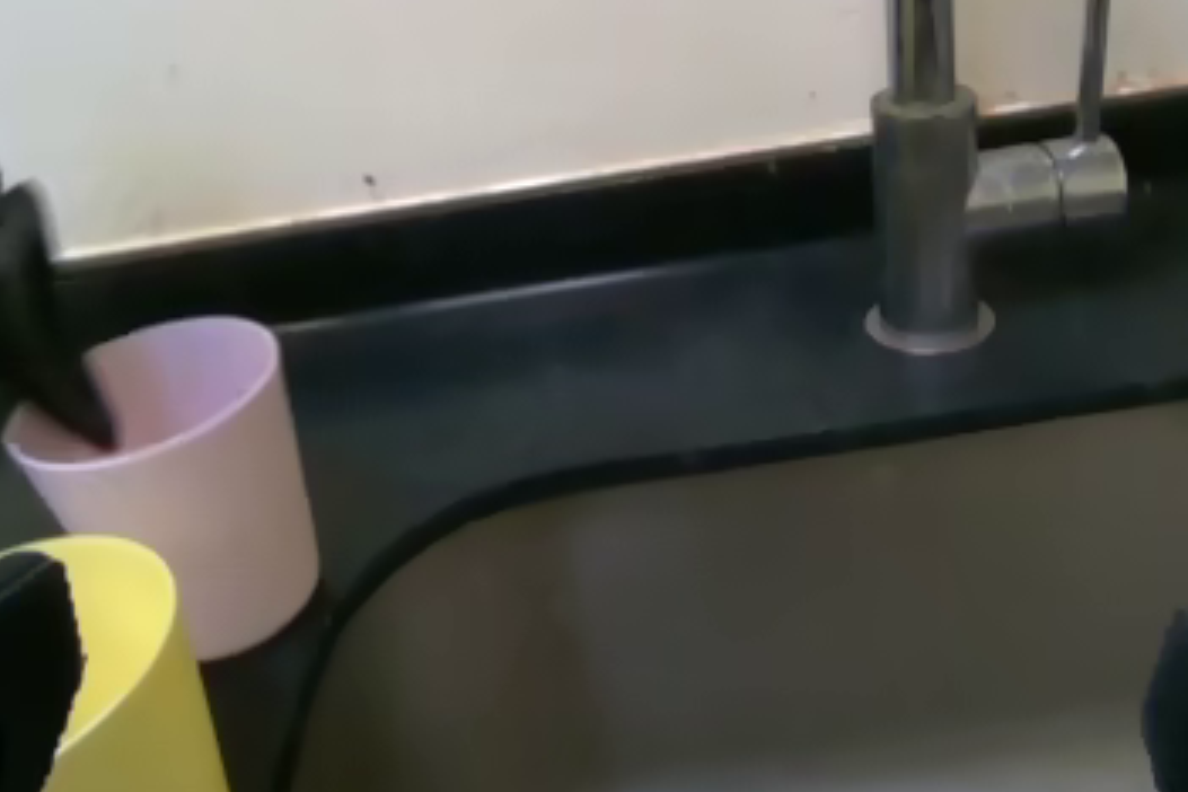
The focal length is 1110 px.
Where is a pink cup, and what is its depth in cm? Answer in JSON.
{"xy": [198, 492], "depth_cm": 30.4}
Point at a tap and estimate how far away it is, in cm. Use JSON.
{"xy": [949, 194], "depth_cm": 40.4}
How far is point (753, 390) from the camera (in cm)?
42.0
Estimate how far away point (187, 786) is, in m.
0.223
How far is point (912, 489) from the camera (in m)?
0.400
